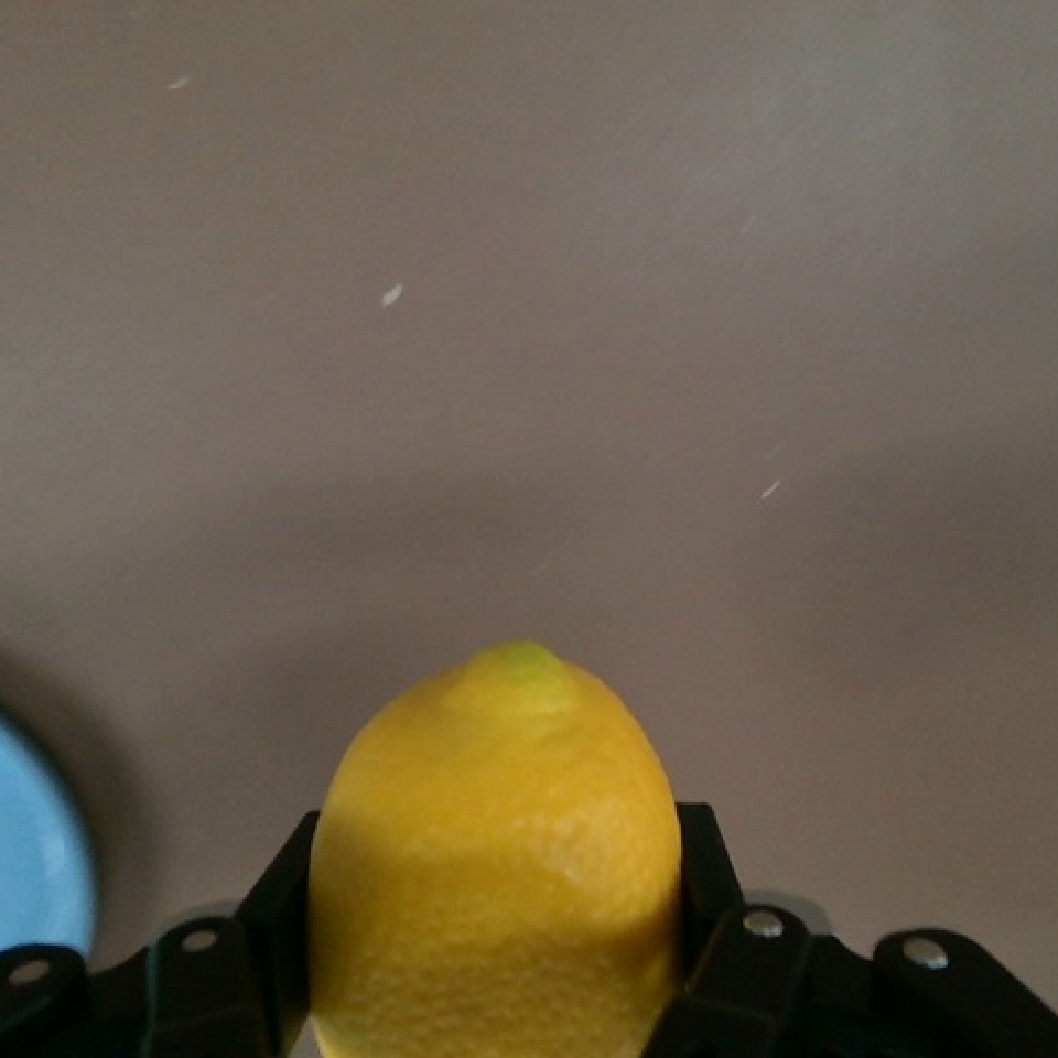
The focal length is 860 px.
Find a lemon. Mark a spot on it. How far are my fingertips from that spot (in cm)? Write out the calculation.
Where the fingertips would meet: pixel (507, 843), depth ≈ 16.4 cm
Lemon: pixel (497, 876), depth ≈ 11.4 cm
Forward = object depth - fingertip depth = 11.4 - 16.4 = -5.0 cm
Right of the fingertips ≈ 0.2 cm
Down from the fingertips ≈ -1.4 cm
Total distance = sqrt(forward^2 + right^2 + down^2) = sqrt((-5.0)^2 + 0.2^2 + (-1.4)^2) = 5.2 cm
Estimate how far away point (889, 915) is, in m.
0.363
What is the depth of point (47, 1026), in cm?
9.9
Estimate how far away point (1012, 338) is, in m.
0.311
